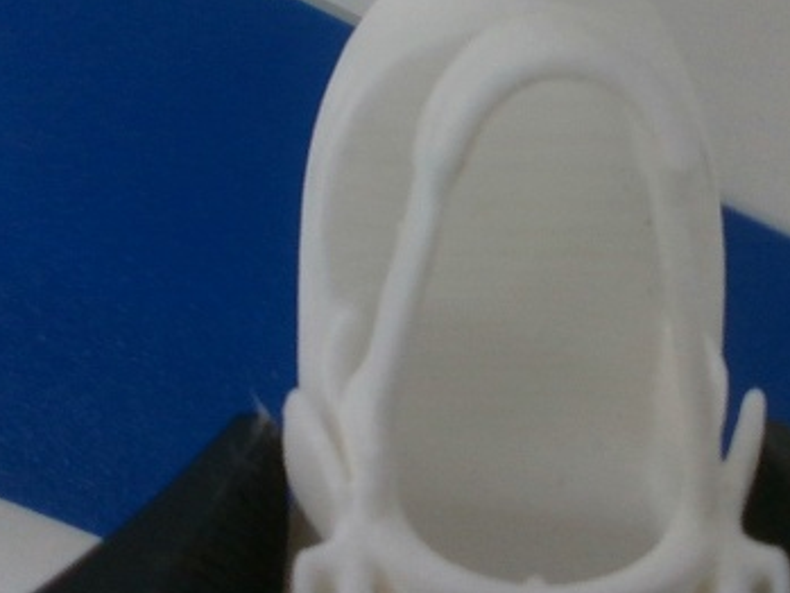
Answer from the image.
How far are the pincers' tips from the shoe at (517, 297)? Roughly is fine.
1 in
